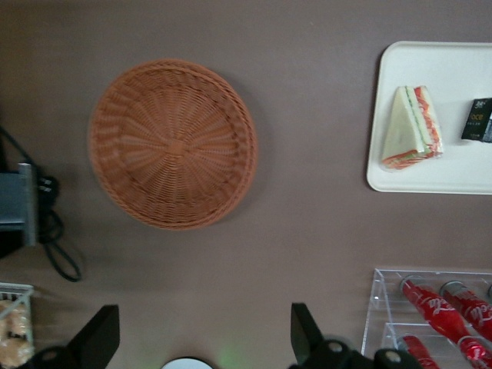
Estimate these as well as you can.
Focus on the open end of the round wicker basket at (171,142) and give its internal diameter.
about 27.2 centimetres

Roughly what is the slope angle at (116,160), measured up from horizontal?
about 42 deg

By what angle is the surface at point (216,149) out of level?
about 3 deg

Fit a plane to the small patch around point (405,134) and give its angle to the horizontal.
about 86 deg

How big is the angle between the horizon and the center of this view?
about 77 deg

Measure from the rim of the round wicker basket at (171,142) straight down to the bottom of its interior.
about 4.0 centimetres

